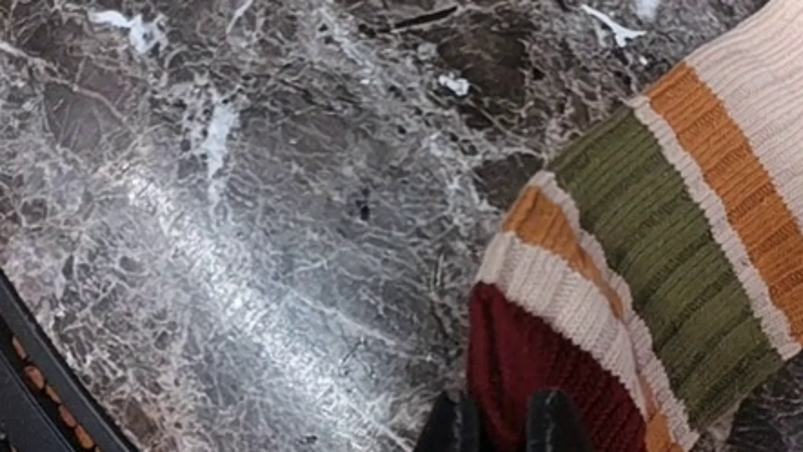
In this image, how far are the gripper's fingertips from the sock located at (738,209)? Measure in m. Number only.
0.095
